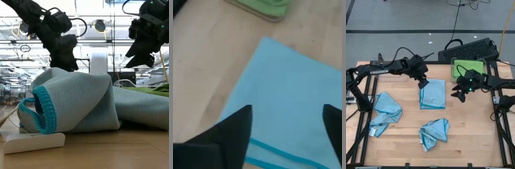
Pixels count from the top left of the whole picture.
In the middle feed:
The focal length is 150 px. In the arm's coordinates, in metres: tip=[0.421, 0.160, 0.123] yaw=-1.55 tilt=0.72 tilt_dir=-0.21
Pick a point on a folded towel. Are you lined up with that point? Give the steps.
Folded towel: at (297, 108)
Going straight down, the gripper lands at: (265, 127)
Gap right in the image ~ 0.052 m
Gap up in the image ~ 0.030 m
Image right, in the arm's axes = (cos(yaw), sin(yaw)) = (cos(-1.55), sin(-1.55)) = (0.021, -1.000)
Image up, in the arm's axes = (-sin(yaw), cos(yaw)) = (1.000, 0.021)
Move = gap right * image right + gap up * image up = 0.052 * (0.021, -1.000) + 0.030 * (1.000, 0.021) = (0.031, -0.051) m
New position = tip + move = (0.421, 0.160) + (0.031, -0.051) = (0.452, 0.109) m
Distance to move = sqrt(0.031**2 + (-0.051)**2) = 0.060 m
Lined up (within 0.02 m)? 0.060 >= 0.02, so no
